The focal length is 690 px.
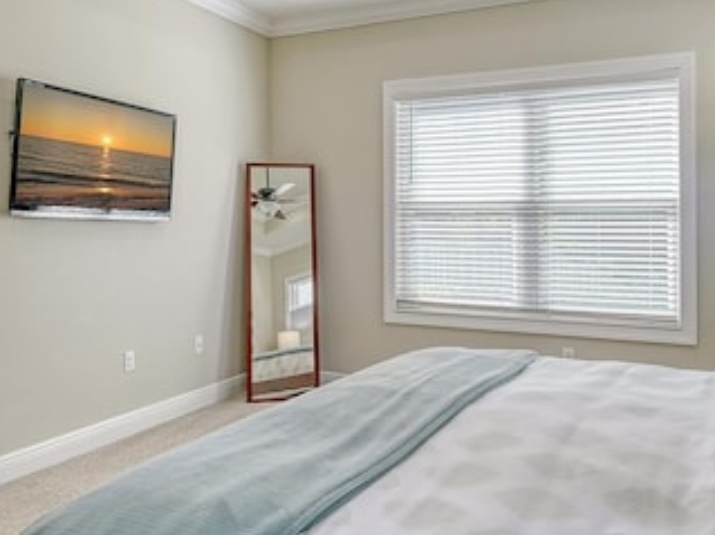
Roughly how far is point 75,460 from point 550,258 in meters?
3.03

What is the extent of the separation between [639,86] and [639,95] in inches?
2.1

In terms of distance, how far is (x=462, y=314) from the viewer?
4.66 meters

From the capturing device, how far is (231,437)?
68.5 inches

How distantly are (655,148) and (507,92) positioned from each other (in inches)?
39.0

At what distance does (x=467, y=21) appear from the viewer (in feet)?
14.7

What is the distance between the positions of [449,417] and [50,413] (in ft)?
8.18

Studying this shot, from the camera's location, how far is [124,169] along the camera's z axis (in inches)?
152

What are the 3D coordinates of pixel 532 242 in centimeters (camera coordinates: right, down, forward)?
(115, -17, 450)

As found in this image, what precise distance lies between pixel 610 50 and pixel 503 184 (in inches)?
41.9

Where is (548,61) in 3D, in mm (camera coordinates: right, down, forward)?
(1215, -1315, 4283)

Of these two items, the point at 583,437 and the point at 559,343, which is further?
the point at 559,343

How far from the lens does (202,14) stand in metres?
4.47

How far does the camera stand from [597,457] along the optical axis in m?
1.58

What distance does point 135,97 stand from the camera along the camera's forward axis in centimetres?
397

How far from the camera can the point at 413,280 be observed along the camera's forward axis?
486 centimetres

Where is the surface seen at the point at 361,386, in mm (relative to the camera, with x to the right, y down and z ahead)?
(16, 373, 2201)

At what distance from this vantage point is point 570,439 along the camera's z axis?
1.72 metres

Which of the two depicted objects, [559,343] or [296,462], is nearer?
[296,462]

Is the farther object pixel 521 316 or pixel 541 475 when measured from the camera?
pixel 521 316

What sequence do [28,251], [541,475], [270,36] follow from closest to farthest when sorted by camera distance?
[541,475], [28,251], [270,36]

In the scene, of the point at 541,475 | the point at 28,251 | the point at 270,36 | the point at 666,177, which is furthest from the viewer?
the point at 270,36

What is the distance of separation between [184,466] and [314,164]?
374 centimetres
